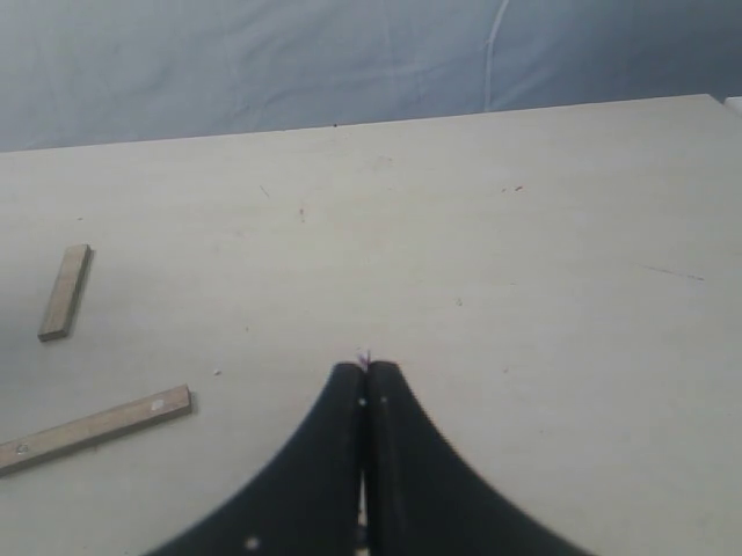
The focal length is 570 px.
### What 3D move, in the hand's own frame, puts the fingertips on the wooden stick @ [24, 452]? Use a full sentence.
Expressed in the hand's own frame, the displacement to the wooden stick @ [24, 452] is 19.1 centimeters left, 14.5 centimeters down and 16.5 centimeters forward.

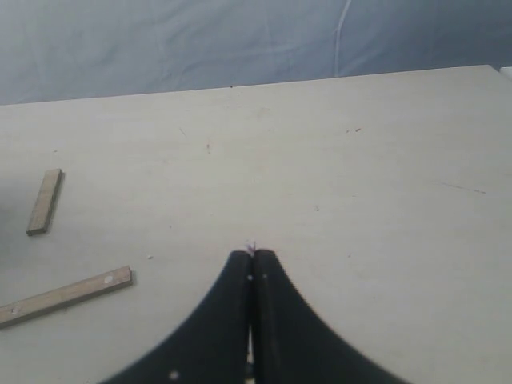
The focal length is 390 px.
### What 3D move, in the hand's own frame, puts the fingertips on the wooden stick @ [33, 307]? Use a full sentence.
Expressed in the hand's own frame, the displacement to the wooden stick @ [33, 307] is 17.9 centimeters left, 14.3 centimeters down and 16.9 centimeters forward.

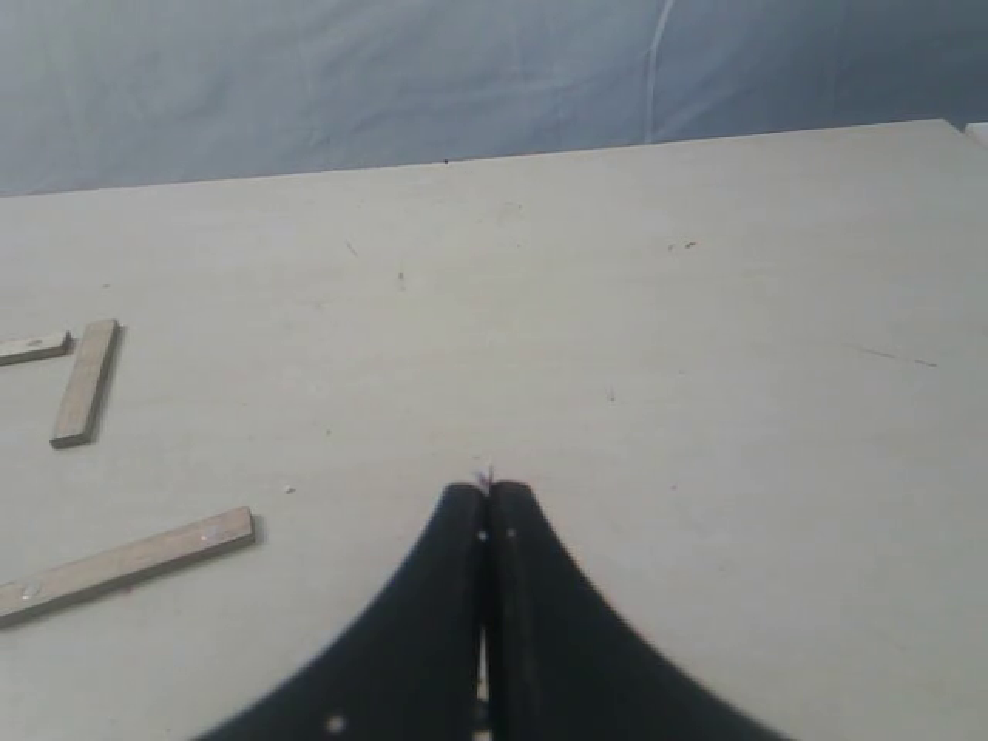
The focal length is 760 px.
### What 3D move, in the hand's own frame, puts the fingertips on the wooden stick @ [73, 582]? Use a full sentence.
Expressed in the hand's own frame, the displacement to the wooden stick @ [73, 582] is 17.7 centimeters left, 14.0 centimeters down and 17.2 centimeters forward.

